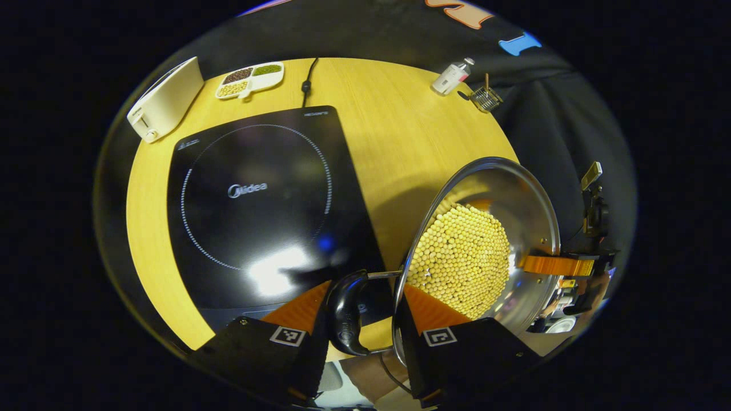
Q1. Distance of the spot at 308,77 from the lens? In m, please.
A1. The camera is 0.265 metres from the spot at 308,77.

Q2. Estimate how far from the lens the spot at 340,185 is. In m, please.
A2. Around 0.217 metres.

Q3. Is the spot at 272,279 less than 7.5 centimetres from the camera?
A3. no

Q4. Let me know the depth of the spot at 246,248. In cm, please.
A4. Looks like 17.1 centimetres.

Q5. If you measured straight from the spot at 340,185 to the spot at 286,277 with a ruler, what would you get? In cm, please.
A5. They're about 13.7 centimetres apart.

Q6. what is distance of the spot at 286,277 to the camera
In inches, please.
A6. Roughly 7.0 inches from the viewpoint.

